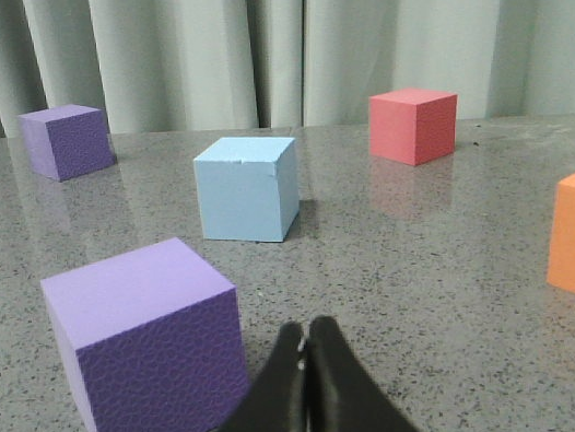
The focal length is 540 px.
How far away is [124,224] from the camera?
435 millimetres

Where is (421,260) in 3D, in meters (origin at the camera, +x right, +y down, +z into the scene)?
(0.086, 0.029, 0.344)

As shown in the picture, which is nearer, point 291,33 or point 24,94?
point 291,33

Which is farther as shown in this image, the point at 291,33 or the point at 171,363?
the point at 291,33

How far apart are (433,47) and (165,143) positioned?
35.4 centimetres

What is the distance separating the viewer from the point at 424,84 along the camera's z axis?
0.700 meters

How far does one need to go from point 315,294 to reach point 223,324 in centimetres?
11.3

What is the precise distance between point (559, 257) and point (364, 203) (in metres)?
0.170

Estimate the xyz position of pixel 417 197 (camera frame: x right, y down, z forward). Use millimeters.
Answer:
(108, -15, 445)

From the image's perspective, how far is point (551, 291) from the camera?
30.1cm

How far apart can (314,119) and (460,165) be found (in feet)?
0.777

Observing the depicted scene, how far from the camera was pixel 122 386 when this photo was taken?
195mm

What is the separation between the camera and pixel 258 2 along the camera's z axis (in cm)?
66.2

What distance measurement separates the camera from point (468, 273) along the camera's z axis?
0.324 metres

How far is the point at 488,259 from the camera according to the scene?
0.339 metres

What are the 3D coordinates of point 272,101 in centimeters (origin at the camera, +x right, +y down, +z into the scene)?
(-1.9, -14.8, 69.2)

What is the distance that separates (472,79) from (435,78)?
0.154 ft

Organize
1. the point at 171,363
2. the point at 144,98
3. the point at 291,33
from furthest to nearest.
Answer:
the point at 144,98
the point at 291,33
the point at 171,363

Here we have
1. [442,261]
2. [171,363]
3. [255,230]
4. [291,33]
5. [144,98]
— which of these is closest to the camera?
[171,363]

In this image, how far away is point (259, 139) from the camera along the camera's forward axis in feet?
1.356

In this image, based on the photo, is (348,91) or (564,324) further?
(348,91)

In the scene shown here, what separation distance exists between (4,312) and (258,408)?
293mm

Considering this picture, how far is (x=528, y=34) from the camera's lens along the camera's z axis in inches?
26.22
